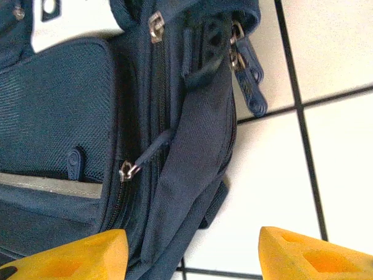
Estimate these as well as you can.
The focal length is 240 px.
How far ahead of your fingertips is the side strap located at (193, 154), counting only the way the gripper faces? 5.6 cm
